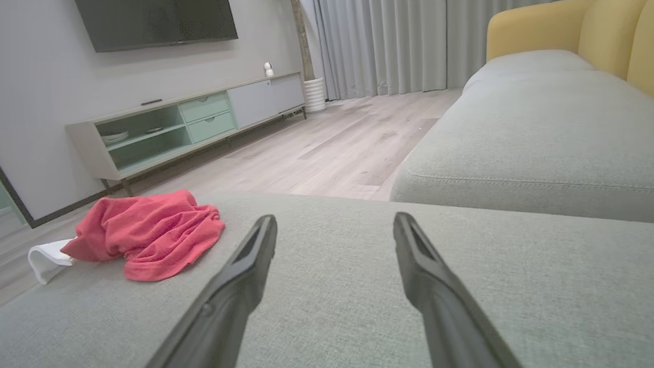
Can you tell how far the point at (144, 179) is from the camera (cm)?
217.6 centimetres, roughly.
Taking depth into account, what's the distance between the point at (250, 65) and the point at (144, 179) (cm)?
Roughly 156.7 centimetres.
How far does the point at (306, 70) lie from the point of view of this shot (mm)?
3477 millimetres.
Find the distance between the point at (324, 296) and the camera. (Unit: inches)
9.7 inches.
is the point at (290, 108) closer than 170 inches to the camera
yes
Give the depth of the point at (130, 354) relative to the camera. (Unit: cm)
The depth is 23.5 centimetres.
